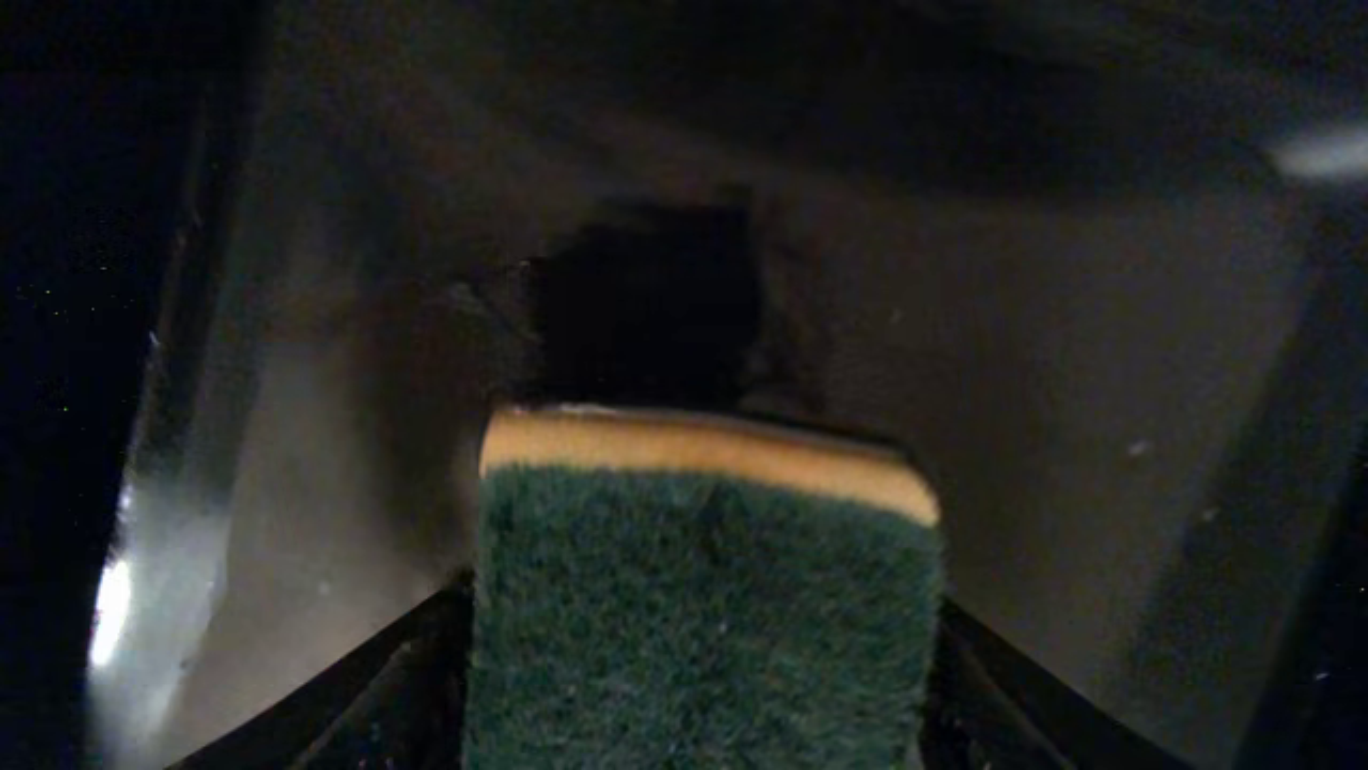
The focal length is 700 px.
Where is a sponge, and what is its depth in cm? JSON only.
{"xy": [710, 565], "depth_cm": 8.1}
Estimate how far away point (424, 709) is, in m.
0.081
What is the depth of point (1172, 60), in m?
0.096
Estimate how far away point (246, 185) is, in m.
0.092
